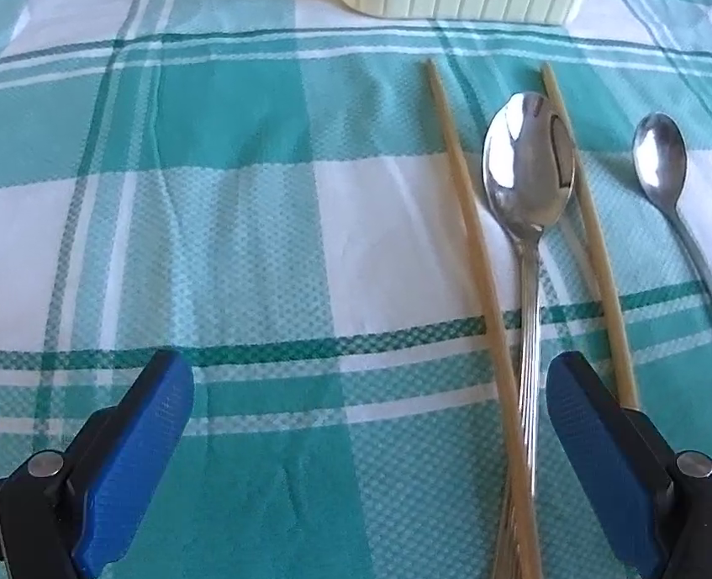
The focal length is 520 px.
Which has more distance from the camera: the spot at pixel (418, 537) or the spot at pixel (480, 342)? The spot at pixel (480, 342) lies farther out.
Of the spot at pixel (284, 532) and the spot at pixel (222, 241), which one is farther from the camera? The more distant is the spot at pixel (222, 241).
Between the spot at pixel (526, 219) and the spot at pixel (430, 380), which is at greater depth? The more distant is the spot at pixel (526, 219).
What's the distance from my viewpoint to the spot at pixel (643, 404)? 15.9 cm, roughly.
